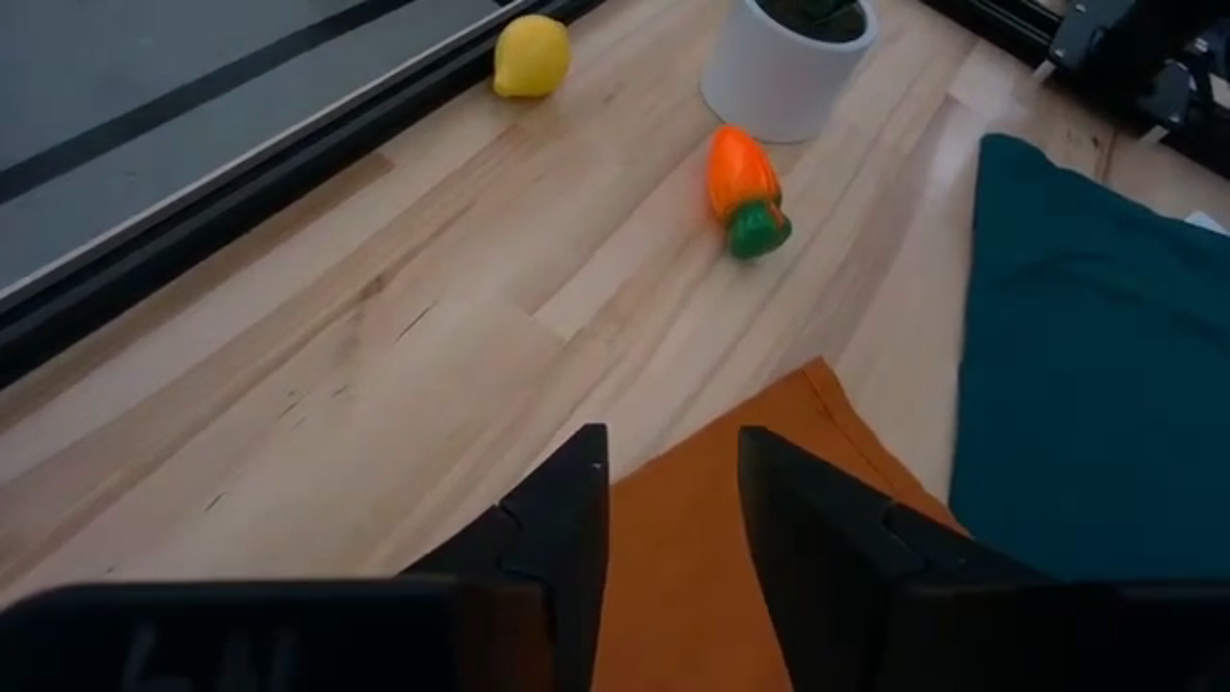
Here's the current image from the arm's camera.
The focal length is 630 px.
To grasp the carrot, what opening width is needed? No need to be exact. Tell me briefly.
Answer: Probably around 0.04 metres.
